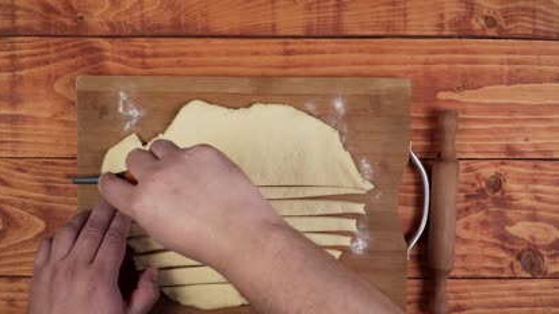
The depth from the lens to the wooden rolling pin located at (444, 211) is 37 inches.
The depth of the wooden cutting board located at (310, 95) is 37 inches.
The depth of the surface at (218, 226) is 29 inches.
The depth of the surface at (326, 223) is 37 inches.
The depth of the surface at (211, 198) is 30 inches.
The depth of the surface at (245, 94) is 37 inches.
